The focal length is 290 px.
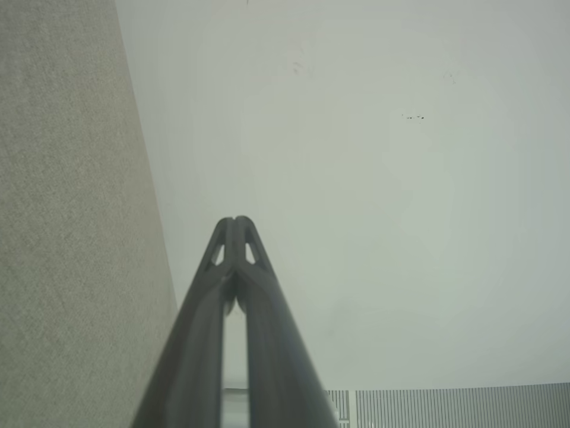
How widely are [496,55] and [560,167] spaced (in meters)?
0.30

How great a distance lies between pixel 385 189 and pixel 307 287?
1.212 ft

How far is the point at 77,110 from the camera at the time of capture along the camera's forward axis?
0.21 m

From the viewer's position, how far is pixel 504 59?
0.57 metres

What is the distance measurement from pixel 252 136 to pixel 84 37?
16.04 inches

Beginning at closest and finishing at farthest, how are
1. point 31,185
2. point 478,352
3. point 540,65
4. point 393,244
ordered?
1. point 31,185
2. point 540,65
3. point 393,244
4. point 478,352

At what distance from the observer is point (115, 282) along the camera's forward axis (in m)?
0.27

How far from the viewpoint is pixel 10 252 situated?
150 millimetres

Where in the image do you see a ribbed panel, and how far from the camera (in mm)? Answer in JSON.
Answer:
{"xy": [464, 408], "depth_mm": 1073}

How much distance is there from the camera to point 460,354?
100.5 cm

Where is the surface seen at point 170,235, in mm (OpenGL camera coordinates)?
(-298, -57, -730)

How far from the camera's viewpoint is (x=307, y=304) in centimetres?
93.7

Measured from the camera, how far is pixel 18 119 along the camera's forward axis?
0.15 meters

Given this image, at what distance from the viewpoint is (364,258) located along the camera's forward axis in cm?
85.1

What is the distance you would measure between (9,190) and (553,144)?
0.89m

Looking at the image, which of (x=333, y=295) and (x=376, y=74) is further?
(x=333, y=295)

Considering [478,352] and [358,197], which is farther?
[478,352]

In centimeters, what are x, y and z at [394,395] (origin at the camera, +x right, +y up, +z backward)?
(38.8, -64.9, -109.4)
